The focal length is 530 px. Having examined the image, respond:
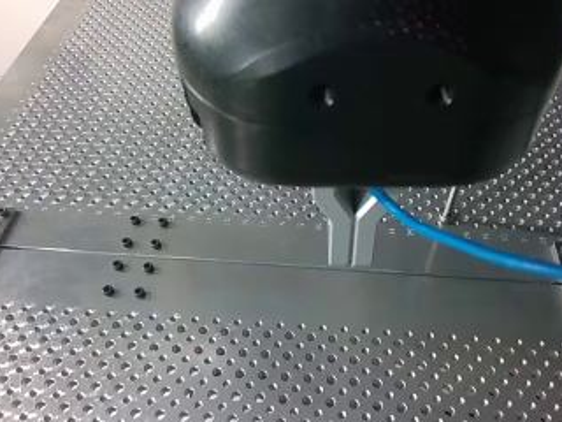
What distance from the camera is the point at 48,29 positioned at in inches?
33.49

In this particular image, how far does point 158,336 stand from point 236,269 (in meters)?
0.098

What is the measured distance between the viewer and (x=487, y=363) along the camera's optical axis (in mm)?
463

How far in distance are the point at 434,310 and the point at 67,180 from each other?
43.2cm

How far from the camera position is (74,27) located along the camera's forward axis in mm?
855

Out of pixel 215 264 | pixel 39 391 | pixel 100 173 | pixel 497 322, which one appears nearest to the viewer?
pixel 39 391

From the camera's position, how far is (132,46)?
81.6 cm

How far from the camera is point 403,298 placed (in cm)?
51.2

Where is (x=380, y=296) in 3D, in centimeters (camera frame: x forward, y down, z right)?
(51.4, 8.3, 9.7)

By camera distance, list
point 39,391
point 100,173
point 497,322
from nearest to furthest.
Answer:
1. point 39,391
2. point 497,322
3. point 100,173

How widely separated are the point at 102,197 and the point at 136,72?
0.791 feet

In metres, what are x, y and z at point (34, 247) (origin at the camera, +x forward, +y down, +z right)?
(0.565, 0.037, -0.253)

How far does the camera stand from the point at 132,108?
2.361 ft

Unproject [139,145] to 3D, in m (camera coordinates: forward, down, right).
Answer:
(0.671, -0.081, -0.173)

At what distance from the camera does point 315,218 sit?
1.912 feet

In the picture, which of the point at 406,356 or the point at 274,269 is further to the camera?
the point at 274,269

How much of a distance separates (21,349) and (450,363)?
381 millimetres

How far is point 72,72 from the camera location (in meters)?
0.774

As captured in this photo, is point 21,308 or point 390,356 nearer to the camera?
point 390,356

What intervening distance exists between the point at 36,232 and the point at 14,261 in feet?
0.125

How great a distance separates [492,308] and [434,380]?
100 millimetres

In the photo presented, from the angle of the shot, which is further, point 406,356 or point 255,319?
point 255,319

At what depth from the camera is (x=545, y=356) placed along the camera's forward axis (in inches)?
18.37
